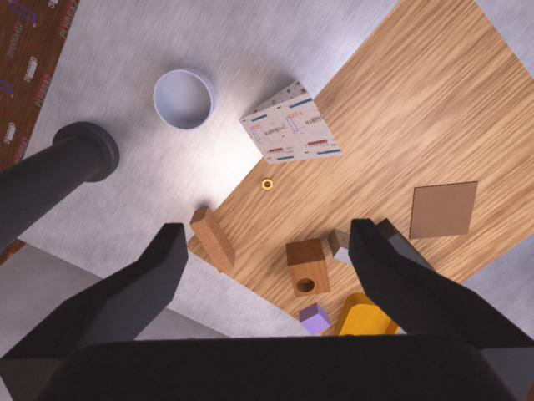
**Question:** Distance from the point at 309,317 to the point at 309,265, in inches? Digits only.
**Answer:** 6.2

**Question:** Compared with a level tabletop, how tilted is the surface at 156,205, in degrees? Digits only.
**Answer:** 0

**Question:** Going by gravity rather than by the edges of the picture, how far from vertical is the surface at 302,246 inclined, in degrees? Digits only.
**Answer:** 0

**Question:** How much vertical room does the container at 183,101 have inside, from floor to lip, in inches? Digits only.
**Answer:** 1.3

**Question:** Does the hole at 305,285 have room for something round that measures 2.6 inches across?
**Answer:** no

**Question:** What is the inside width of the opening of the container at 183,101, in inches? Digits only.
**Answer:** 2.9

